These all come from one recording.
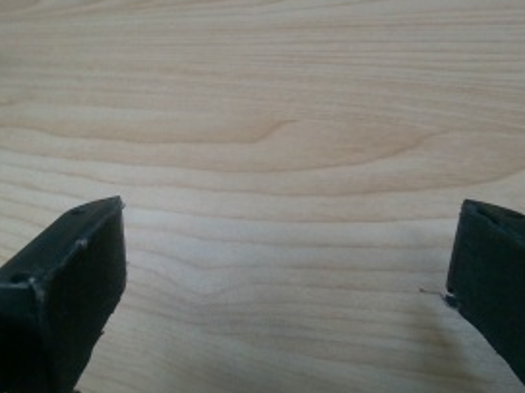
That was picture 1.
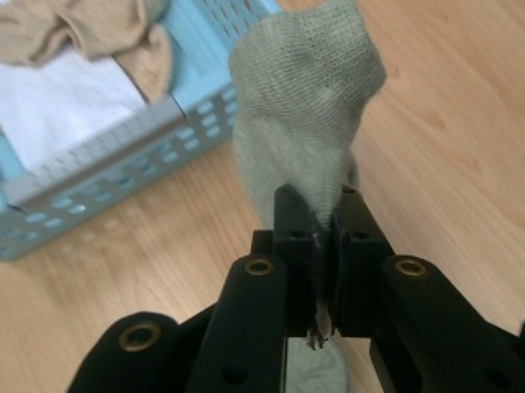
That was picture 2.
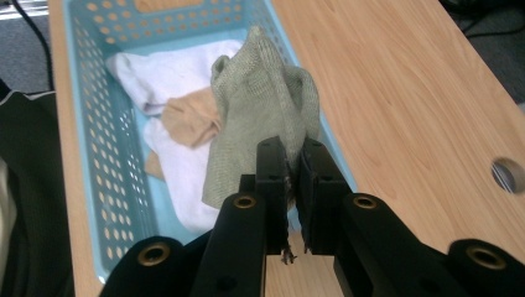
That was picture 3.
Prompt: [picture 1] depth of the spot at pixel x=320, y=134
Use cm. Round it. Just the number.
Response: 16

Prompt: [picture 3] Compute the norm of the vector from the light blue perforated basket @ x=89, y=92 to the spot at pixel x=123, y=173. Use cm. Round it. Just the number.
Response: 9

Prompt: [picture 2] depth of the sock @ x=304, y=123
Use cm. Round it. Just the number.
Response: 9

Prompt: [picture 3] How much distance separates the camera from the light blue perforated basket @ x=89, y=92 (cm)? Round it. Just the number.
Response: 26

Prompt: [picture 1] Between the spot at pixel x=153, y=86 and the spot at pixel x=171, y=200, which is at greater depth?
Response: spot at pixel x=153, y=86

